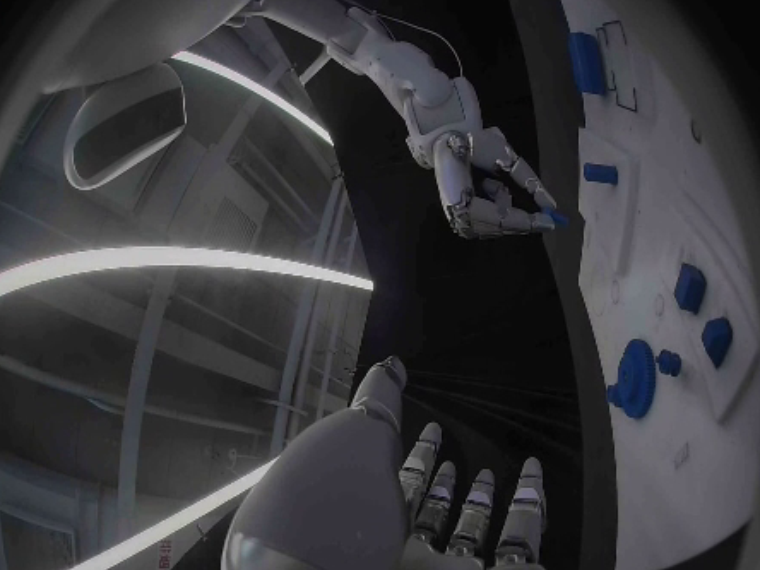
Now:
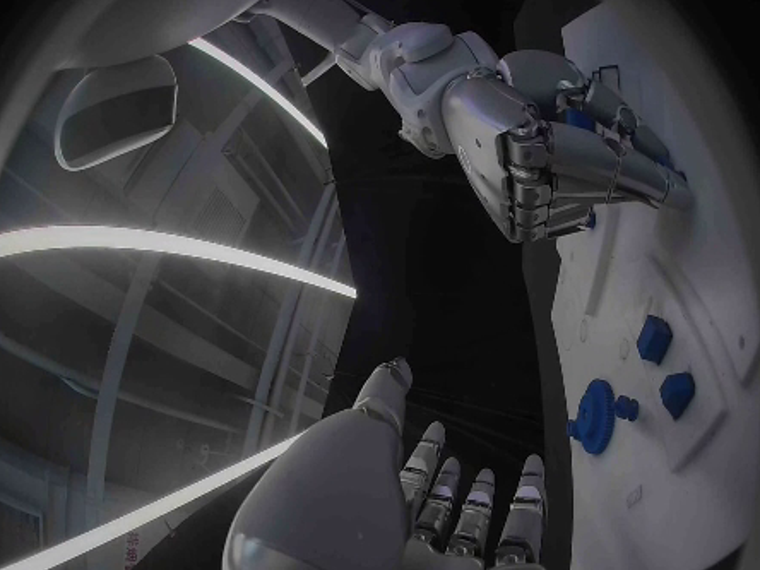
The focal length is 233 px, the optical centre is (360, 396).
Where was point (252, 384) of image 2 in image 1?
[275, 385]
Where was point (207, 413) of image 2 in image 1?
[233, 418]
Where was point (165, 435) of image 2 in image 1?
[192, 444]
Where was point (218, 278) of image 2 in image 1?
[234, 285]
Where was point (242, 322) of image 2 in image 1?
[261, 326]
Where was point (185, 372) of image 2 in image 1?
[208, 380]
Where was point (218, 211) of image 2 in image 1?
[228, 220]
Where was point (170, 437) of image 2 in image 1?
[197, 445]
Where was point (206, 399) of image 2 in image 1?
[230, 405]
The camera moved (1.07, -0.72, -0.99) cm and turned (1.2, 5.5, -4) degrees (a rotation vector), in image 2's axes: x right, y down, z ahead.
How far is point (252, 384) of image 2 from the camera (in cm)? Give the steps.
Match in image 1: (275, 385)
Lens distortion: small
With the camera's turn undone = (275, 385) rotated by (-1.2, -5.5, 4) degrees = (250, 383)
Shift in x = 250 - 252 = -2 px, too small to triangulate
Estimated depth ≈ 227.0 cm
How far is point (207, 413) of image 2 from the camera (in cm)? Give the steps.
Match in image 1: (233, 418)
Lens distortion: too large to triangulate
Estimated depth ≈ 201.4 cm
